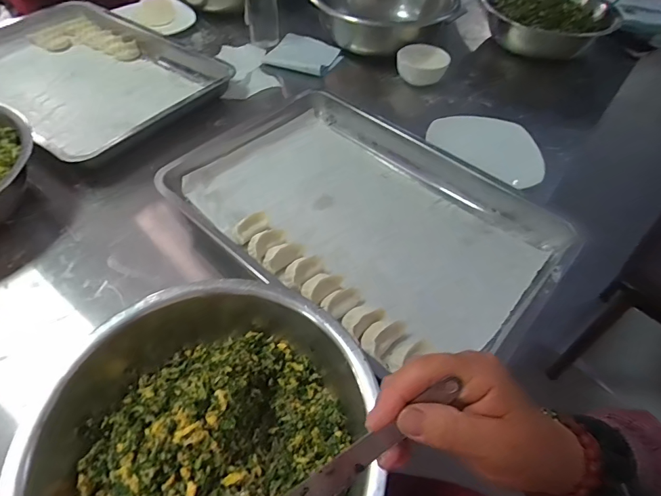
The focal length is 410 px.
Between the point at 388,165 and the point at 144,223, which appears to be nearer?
the point at 144,223

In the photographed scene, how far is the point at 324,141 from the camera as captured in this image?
70.8cm

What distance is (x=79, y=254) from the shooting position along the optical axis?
21.17 inches

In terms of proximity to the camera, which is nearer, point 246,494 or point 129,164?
point 246,494

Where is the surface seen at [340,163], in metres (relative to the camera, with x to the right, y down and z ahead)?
(0.016, -0.140, 0.681)

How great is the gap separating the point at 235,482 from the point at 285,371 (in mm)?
118

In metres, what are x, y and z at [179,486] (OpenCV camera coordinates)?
(-0.114, 0.180, 0.309)

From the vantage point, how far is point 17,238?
553 mm

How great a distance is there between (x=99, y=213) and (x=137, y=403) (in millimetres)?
315

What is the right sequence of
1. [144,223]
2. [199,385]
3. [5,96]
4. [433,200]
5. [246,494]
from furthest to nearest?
[5,96], [433,200], [144,223], [199,385], [246,494]

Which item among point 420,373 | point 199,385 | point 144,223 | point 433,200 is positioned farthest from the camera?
point 433,200

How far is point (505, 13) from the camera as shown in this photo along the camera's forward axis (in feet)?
3.042

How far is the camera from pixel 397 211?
591 millimetres

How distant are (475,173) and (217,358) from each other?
44.5cm

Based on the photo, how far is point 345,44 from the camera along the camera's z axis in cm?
89.2

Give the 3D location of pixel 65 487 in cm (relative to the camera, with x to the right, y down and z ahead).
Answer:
(-22.4, 20.2, 34.6)

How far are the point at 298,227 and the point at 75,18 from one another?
787mm

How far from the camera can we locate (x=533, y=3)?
0.898 metres

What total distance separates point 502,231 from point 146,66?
0.760 meters

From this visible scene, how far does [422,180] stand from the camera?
649 mm

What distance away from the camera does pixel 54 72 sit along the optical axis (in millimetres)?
815

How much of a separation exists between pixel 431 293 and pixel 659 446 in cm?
25.4

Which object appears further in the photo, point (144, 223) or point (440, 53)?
point (440, 53)
